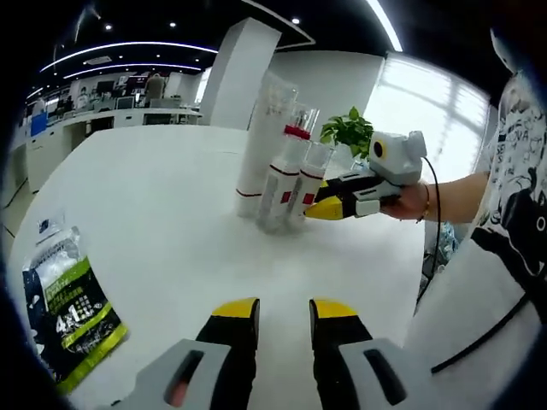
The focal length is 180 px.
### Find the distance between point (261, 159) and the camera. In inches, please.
Around 8.2 in.

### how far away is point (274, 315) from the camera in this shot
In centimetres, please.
I'd estimate 13.6 cm.

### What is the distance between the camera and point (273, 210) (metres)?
0.213 m from the camera.

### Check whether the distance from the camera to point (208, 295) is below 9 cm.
no

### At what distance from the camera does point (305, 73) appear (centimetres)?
Somewhere near 234.4 cm.

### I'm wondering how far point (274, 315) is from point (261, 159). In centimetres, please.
I'd say 17.0 cm.

